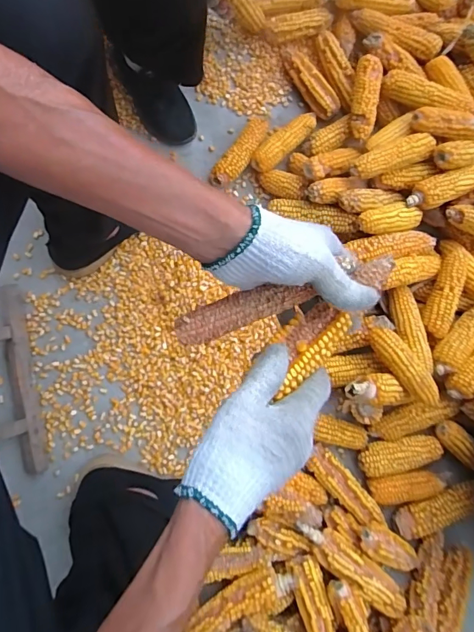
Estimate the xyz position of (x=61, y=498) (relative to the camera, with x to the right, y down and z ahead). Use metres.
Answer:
(-0.291, 0.288, 0.750)

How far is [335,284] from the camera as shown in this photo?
1.099 feet

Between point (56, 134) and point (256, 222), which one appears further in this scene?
point (256, 222)

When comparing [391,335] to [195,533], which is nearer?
[195,533]

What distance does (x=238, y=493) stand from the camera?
1.073 feet

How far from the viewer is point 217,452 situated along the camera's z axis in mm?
328

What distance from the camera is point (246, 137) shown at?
0.74 metres

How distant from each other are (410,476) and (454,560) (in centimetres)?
14.5

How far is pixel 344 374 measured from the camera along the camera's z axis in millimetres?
746

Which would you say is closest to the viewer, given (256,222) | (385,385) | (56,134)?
(56,134)

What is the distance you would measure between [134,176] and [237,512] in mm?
248

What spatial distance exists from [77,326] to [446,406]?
2.103ft

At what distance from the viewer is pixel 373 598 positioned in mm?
716

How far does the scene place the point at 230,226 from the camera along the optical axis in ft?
1.00

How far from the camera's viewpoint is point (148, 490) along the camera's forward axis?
68.0 cm

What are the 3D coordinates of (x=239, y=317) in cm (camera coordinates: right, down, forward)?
(0.1, -0.3, 37.6)

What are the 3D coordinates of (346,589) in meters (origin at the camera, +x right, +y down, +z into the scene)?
(0.153, 0.379, 0.696)

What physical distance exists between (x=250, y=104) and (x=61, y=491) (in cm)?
76.8

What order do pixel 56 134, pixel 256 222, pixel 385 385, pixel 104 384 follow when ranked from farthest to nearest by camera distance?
pixel 104 384, pixel 385 385, pixel 256 222, pixel 56 134

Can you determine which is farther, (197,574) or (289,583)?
(289,583)

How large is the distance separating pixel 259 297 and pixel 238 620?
22.46 inches

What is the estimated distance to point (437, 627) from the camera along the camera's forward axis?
751mm

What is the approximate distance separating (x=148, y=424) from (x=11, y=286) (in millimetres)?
335
